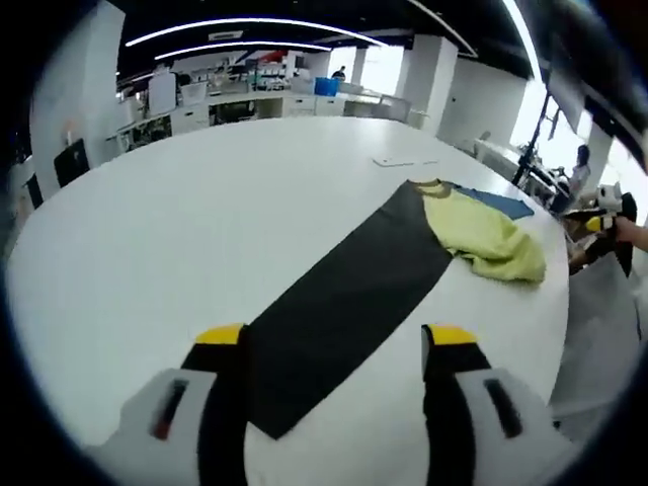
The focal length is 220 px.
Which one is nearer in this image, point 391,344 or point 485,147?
point 391,344

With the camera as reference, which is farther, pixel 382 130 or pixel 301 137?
pixel 382 130

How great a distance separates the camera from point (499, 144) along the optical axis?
333.6cm

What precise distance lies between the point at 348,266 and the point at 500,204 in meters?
0.552

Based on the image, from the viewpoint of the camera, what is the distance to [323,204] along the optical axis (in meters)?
0.339

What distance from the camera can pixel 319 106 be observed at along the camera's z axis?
2.111m

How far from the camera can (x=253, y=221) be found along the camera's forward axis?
28.7 centimetres

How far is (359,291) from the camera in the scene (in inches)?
8.75

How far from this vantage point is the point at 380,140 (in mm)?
715

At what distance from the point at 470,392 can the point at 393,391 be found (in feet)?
0.420

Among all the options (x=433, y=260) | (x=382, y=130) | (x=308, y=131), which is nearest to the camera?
(x=433, y=260)

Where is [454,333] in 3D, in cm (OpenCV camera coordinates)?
(6.0, 4.8, 8.6)

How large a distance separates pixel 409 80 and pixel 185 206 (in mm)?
4928

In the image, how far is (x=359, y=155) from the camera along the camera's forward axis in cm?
54.4

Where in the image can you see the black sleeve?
(344, 294)

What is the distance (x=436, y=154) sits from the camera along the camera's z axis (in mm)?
724

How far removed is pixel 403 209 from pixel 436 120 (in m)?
4.717

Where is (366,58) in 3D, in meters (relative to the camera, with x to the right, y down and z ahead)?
(0.946, -5.209, 4.535)
